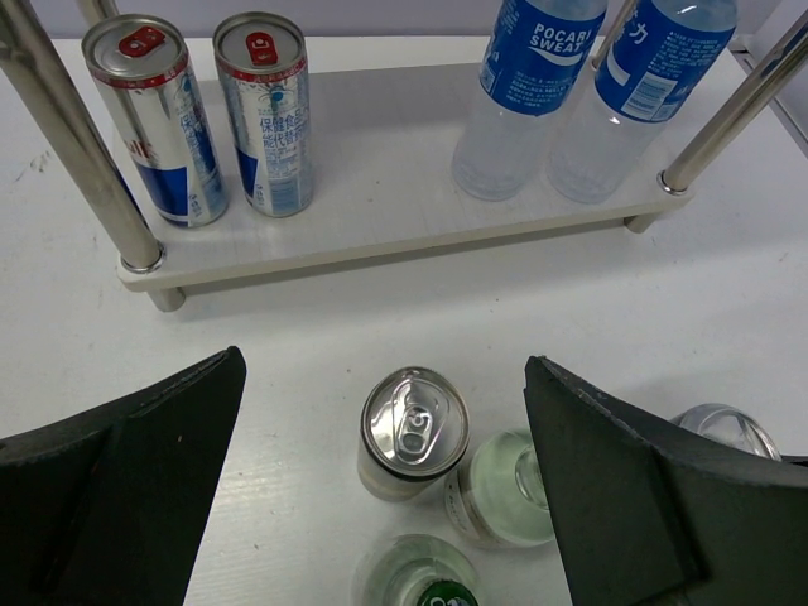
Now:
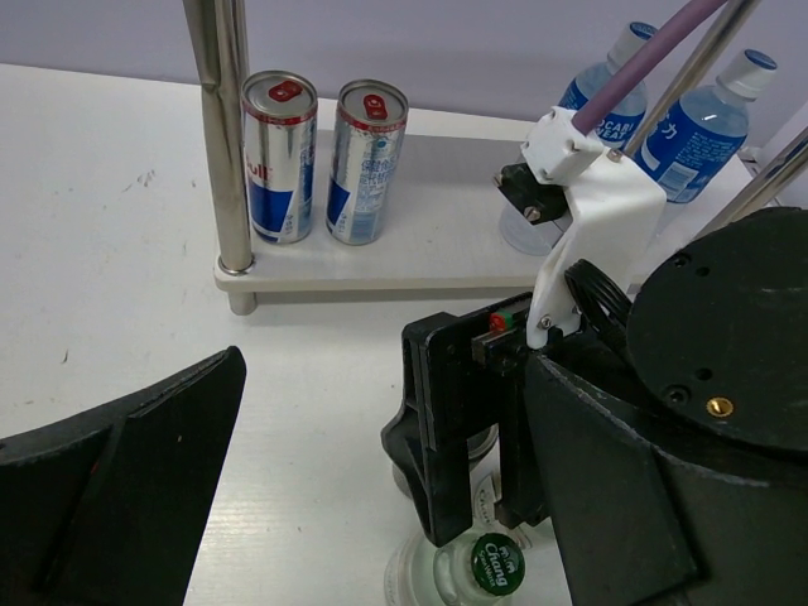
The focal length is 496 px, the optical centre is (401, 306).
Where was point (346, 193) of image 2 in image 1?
[253, 160]
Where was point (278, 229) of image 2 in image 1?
[184, 211]
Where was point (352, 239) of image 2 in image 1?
[277, 211]
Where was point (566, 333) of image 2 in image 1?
moved
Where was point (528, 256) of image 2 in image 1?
[487, 204]
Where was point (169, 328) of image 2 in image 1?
[87, 338]
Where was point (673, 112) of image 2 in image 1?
[642, 9]
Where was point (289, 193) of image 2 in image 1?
[183, 170]
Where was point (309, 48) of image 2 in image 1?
out of view
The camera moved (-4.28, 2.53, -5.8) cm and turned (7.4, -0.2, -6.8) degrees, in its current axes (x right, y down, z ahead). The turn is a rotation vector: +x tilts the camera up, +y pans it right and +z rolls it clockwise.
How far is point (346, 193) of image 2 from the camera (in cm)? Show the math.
Same point in image 1: (253, 160)
Lens distortion: small
Corrected for the turn = (253, 160) rotated by (-7.4, 0.2, 6.8) degrees = (273, 212)
Shift in x = 273 - 346 = -73 px
Pixels from centre = 273 - 401 = -128 px
Depth = (focal length * move right - pixels from centre * move ahead) / shift = (496 * (-4.28) - (-128) * (-5.8)) / (-73) = (-2122.88 - 742.4) / (-73) = -2865.28 / (-73) = 39.3 cm
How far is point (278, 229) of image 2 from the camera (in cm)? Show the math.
Same point in image 1: (184, 211)
Lens distortion: small
Corrected for the turn = (184, 211) rotated by (-7.4, 0.2, 6.8) degrees = (199, 252)
Shift in x = 199 - 278 = -79 px
Pixels from centre = 199 - 401 = -202 px
Depth = (focal length * move right - pixels from centre * move ahead) / shift = (496 * (-4.28) - (-202) * (-5.8)) / (-79) = (-2122.88 - 1171.6) / (-79) = -3294.48 / (-79) = 41.7 cm
